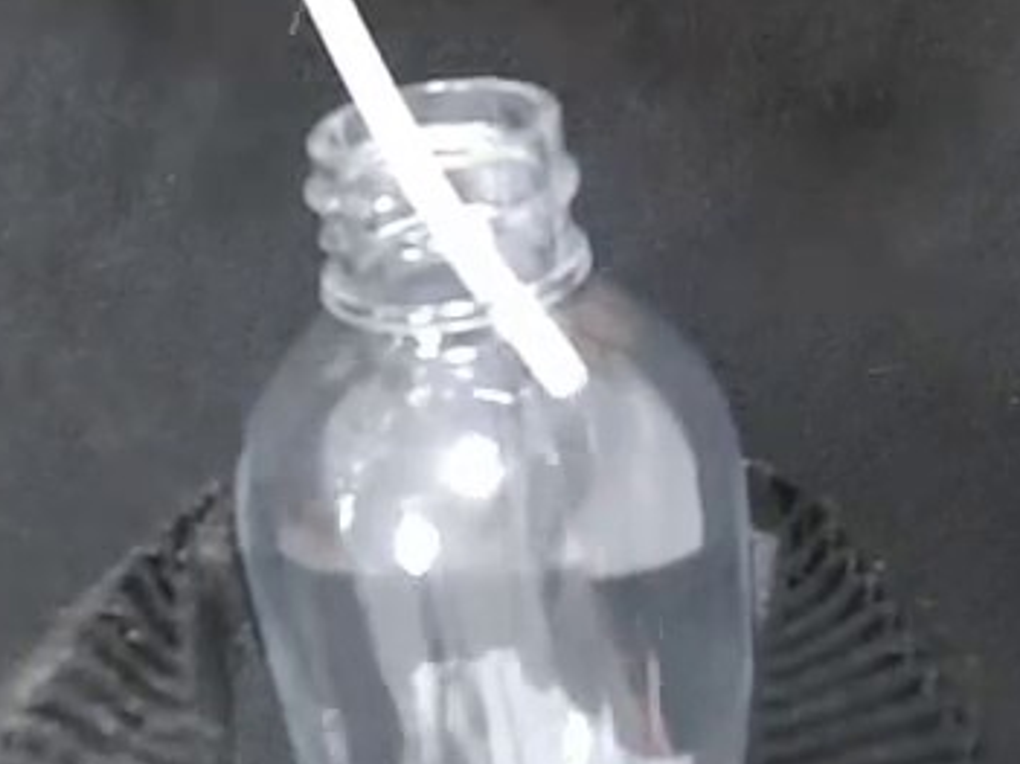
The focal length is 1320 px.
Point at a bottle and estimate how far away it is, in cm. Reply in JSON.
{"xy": [504, 585], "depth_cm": 10.9}
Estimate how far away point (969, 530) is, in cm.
18.1
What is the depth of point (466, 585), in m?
0.109
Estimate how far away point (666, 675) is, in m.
0.113
